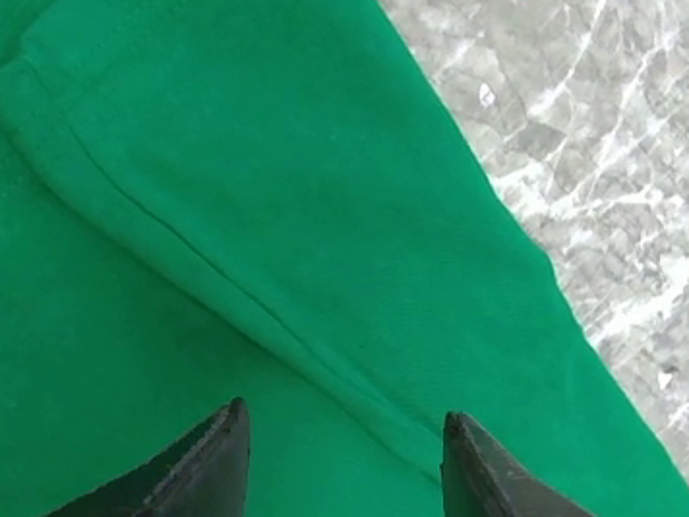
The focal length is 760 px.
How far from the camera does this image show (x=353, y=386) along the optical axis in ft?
0.852

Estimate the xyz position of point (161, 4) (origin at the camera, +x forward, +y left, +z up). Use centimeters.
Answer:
(20.4, 4.7, 6.5)

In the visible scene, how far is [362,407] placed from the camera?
0.263m

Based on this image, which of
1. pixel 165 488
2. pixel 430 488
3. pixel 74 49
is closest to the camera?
pixel 165 488

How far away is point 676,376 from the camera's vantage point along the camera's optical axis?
1.177 feet

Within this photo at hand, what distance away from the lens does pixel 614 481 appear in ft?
1.118

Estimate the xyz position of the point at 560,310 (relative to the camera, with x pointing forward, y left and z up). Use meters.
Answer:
(0.298, -0.086, -0.021)

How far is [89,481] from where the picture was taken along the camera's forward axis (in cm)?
22.1

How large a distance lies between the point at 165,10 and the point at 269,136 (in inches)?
1.73

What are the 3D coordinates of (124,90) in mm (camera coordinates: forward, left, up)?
(204, 57, 43)

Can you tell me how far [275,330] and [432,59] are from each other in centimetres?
10.2

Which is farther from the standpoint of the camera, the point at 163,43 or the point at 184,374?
the point at 184,374

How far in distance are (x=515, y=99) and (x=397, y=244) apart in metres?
0.070

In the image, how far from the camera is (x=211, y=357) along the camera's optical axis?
23.2 cm

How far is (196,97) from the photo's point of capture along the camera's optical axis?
214 millimetres

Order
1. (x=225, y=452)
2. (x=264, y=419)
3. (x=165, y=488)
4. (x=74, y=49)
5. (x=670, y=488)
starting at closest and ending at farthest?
(x=165, y=488), (x=225, y=452), (x=74, y=49), (x=264, y=419), (x=670, y=488)

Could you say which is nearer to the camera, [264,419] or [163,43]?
[163,43]

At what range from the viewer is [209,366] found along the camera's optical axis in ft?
0.763

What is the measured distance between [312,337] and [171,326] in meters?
0.048

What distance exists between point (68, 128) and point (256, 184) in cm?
5.4

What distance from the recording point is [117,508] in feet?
0.299

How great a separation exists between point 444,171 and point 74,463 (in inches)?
5.88

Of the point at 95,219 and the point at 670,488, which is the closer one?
the point at 95,219
